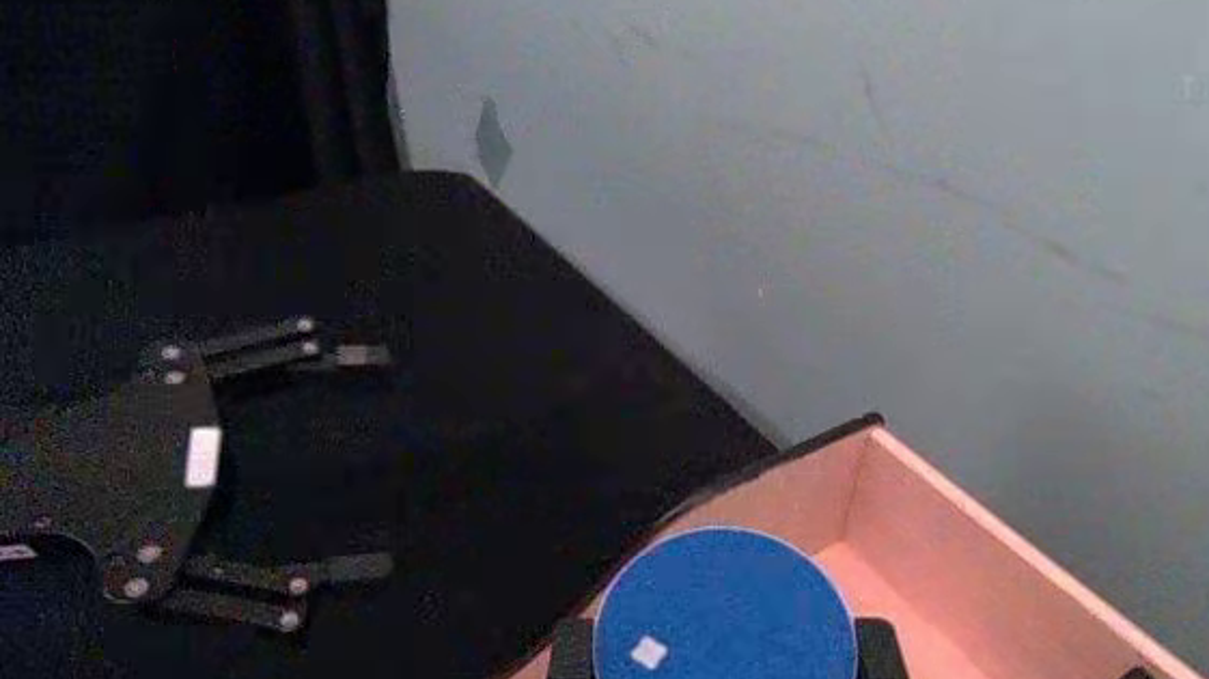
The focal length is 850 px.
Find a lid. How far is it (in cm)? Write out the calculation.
Location: (725, 647)
Edge pixels: (593, 652), (856, 652)
Size in pixels = 856 − 593 = 263 px
Physical size ≈ 4.7 cm
Depth = focal length × physical size ÷ size in pixels = 850 × 4.7 ÷ 263 = 15.2 cm
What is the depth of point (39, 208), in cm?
73.2
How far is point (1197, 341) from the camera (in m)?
0.28
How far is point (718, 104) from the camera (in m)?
0.44
